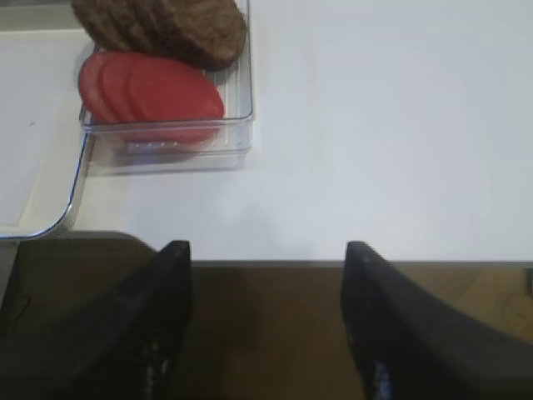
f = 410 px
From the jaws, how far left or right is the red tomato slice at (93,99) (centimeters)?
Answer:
Left: 13.3cm.
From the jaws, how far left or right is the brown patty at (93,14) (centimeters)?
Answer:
Left: 14.0cm.
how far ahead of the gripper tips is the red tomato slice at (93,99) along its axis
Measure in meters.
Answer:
0.214m.
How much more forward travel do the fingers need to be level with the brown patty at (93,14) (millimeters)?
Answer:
258mm.
